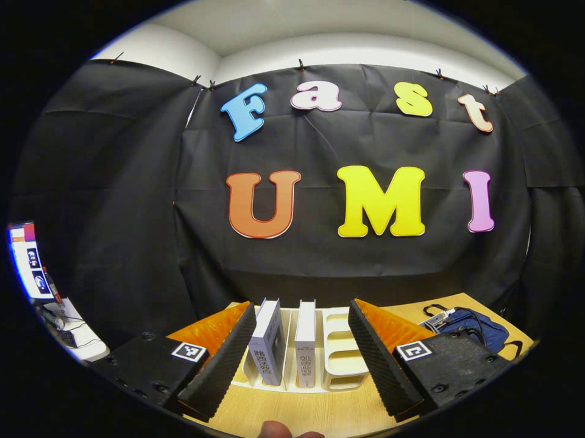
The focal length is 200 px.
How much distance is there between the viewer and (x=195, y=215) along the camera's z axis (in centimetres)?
70.8

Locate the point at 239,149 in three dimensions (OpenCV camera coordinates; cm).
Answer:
(-20.3, -29.6, 67.1)

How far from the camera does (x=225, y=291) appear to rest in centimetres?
75.0

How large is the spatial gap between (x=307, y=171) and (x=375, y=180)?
0.754 feet

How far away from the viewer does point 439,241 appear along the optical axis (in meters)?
0.572

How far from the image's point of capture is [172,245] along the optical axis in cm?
70.5

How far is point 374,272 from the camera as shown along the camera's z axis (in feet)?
2.045

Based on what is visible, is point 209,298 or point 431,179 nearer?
point 431,179

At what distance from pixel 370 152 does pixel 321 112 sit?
24.8 cm

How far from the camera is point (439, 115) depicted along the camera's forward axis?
512 mm

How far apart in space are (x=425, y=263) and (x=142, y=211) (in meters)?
1.102

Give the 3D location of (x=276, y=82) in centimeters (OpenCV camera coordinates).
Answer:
(-8.1, -66.1, 62.6)

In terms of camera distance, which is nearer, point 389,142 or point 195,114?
point 389,142

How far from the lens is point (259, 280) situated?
2.343 feet

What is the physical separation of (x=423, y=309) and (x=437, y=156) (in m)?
0.677

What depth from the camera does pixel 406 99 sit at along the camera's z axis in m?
0.532
